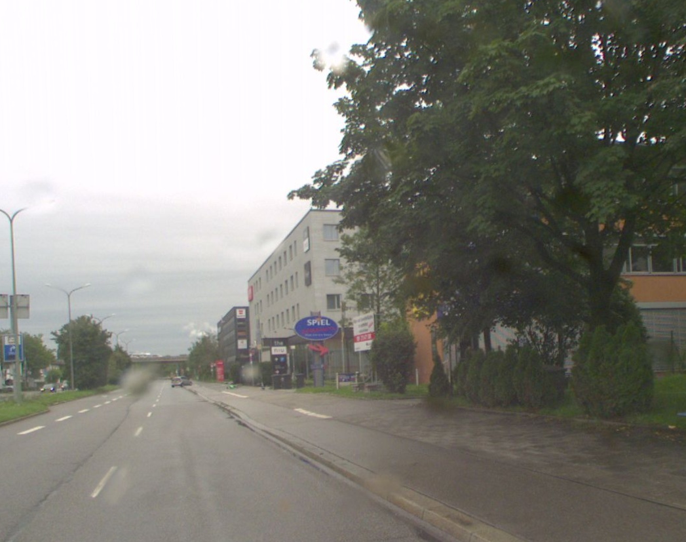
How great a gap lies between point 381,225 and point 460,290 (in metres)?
4.05

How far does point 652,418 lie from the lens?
1005 cm

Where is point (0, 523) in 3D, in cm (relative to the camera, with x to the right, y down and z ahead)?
(-375, 273, 672)

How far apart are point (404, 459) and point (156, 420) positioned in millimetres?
15470

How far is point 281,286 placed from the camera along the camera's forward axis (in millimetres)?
73221

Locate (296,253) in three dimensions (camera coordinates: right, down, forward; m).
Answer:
(-4.60, -1.52, 64.97)

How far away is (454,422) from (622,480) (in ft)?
23.6

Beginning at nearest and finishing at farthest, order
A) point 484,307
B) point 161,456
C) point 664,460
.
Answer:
point 664,460, point 161,456, point 484,307

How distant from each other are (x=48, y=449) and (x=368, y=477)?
9.12 metres

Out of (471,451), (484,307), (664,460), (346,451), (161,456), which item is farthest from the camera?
(484,307)

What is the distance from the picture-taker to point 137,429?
60.8ft

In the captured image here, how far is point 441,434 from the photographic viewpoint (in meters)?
11.8

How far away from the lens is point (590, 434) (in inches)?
395

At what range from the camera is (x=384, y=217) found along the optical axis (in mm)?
12770

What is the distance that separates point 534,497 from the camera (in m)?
6.16

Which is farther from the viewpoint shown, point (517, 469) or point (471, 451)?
point (471, 451)

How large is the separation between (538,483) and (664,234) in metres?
10.6

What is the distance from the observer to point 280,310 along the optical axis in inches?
2924

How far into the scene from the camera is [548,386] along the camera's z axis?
13.1 meters

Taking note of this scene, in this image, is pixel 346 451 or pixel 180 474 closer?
pixel 180 474

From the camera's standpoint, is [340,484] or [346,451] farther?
[346,451]

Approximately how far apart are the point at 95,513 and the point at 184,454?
17.5 feet

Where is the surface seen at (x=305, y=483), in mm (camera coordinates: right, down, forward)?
(-520, 2905, 8521)
